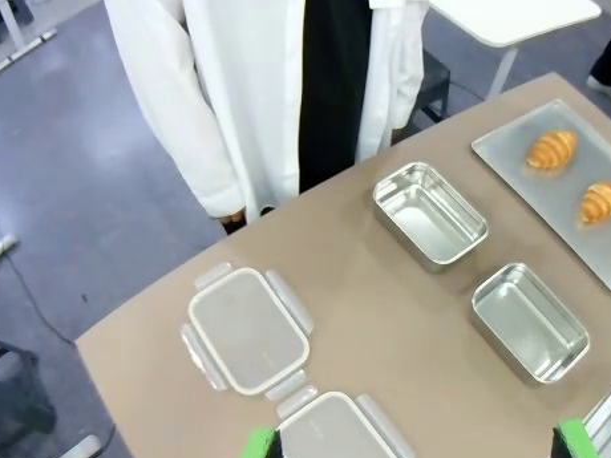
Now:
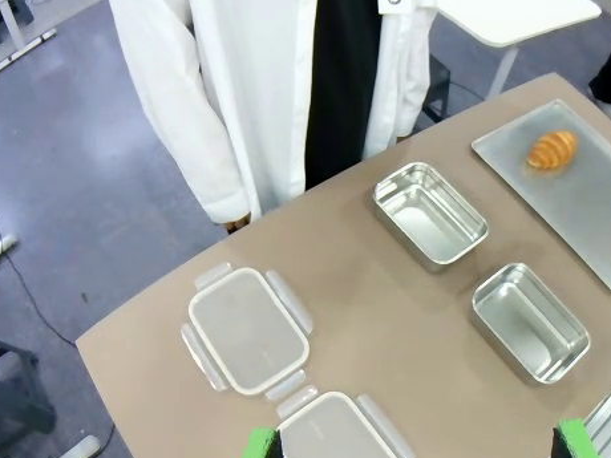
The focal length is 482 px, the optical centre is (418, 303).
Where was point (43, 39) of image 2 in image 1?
[43, 39]
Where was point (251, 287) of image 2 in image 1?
[251, 287]
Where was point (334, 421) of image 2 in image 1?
[334, 421]
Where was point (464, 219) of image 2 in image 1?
[464, 219]
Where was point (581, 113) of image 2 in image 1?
[580, 113]
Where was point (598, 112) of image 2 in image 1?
[597, 111]
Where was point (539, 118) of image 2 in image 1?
[539, 118]
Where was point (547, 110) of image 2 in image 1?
[547, 110]
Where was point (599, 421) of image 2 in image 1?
[598, 421]
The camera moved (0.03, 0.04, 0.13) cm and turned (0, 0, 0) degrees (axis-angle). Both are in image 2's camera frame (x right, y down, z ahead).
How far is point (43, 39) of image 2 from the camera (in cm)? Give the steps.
Same point in image 1: (43, 39)
Lens distortion: too large to triangulate
Estimated depth ≈ 199.2 cm
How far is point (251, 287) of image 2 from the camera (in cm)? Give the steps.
Same point in image 1: (251, 287)
Lens distortion: too large to triangulate
Estimated depth ≈ 72.0 cm
